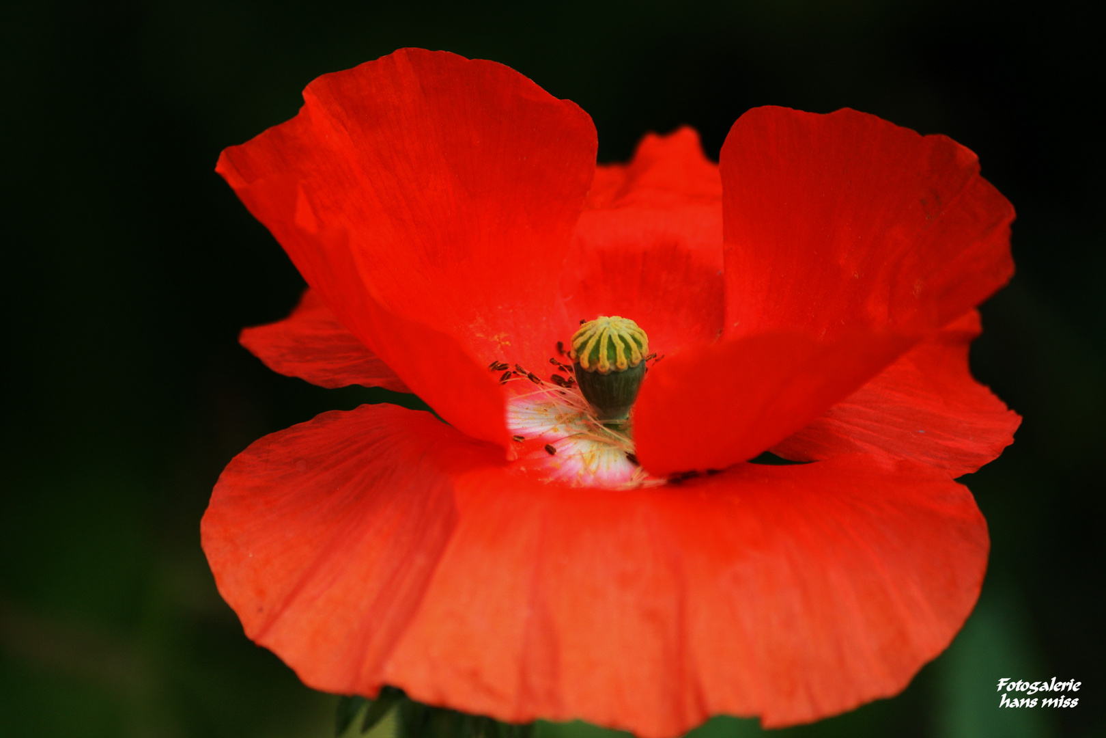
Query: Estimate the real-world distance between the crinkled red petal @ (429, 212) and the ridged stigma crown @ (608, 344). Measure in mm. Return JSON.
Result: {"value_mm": 24}
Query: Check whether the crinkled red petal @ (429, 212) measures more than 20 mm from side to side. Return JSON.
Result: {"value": true}
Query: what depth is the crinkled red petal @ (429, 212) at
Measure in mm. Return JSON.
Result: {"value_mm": 164}
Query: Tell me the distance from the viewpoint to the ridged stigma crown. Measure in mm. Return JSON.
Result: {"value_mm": 165}
